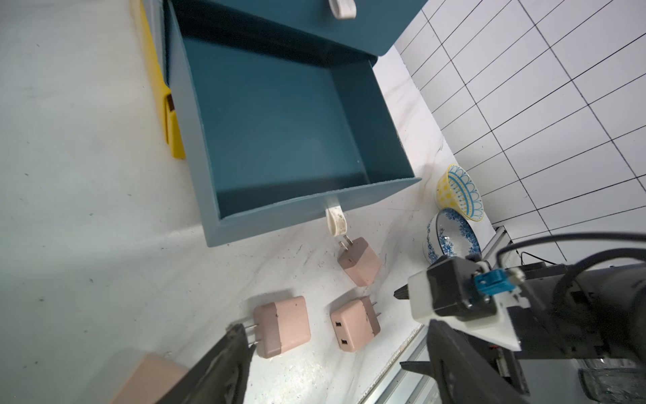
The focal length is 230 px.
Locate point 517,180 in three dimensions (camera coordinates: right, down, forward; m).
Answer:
(0.496, -0.055, 0.604)

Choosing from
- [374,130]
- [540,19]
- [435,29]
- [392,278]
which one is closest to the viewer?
[374,130]

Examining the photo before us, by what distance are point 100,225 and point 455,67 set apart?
0.82 meters

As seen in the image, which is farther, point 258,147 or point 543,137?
point 543,137

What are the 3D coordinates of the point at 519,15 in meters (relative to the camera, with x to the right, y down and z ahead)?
(0.445, -0.412, 0.533)

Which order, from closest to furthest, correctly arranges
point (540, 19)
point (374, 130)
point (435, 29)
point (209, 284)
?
1. point (209, 284)
2. point (374, 130)
3. point (540, 19)
4. point (435, 29)

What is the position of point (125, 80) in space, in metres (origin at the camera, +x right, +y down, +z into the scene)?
(-0.211, -0.117, 0.232)

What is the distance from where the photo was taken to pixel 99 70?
8.73 inches

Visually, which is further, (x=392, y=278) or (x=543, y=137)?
(x=543, y=137)

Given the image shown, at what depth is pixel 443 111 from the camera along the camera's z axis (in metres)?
0.71

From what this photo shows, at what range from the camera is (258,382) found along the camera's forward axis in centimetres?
20.4

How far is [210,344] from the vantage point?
19.4cm

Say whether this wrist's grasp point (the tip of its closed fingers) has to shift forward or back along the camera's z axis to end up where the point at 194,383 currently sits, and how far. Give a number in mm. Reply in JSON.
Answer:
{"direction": "back", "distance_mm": 35}

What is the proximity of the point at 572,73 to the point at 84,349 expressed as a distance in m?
0.85

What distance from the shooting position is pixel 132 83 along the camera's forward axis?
0.23 metres

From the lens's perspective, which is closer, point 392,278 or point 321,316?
point 321,316

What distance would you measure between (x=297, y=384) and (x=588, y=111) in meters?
0.73

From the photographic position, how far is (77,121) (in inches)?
7.79

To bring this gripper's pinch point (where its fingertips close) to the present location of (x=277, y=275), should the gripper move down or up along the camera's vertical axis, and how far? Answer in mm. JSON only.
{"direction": "down", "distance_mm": 25}

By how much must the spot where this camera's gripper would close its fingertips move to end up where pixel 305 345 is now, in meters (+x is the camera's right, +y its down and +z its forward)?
(-0.027, 0.091, 0.143)

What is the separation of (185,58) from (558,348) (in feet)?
1.03

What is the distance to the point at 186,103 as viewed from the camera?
0.436ft

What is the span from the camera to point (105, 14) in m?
0.24

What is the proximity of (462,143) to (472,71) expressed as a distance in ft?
0.60

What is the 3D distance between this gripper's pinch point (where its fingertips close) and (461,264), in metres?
0.12

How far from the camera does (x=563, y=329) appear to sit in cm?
17.6

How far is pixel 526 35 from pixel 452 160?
303 millimetres
